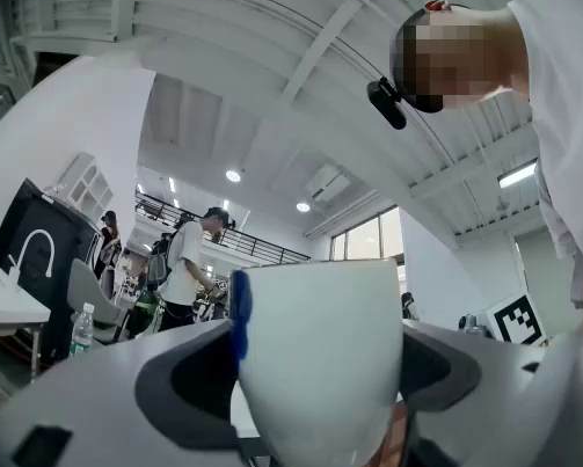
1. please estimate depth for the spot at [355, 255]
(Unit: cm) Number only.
572.7
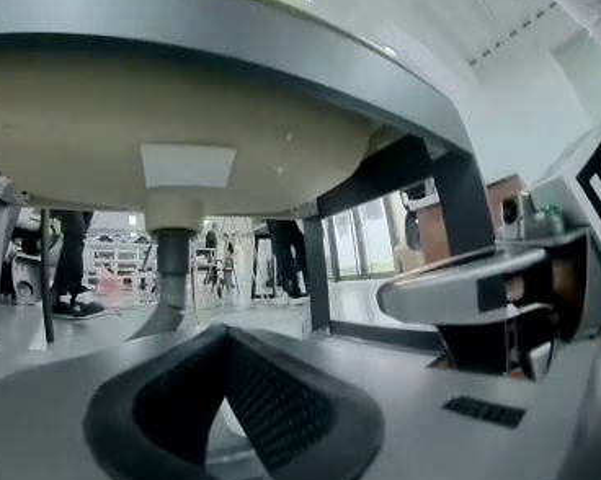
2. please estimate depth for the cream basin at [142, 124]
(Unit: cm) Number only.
15.9
